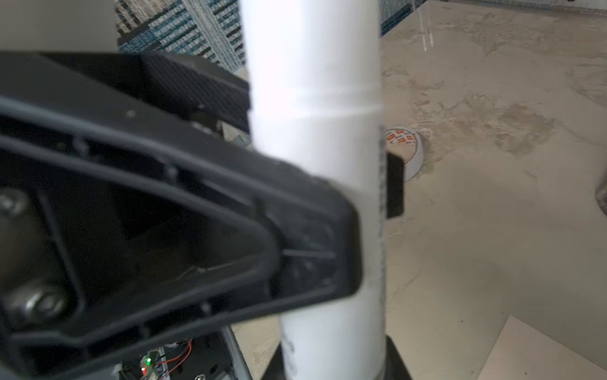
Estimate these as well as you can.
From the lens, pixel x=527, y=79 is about 43 centimetres away.
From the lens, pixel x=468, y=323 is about 29 centimetres away.
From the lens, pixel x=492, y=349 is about 27 centimetres away.
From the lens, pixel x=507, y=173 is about 36 centimetres away.
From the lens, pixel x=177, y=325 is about 7 centimetres away.
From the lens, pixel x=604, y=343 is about 24 centimetres away.
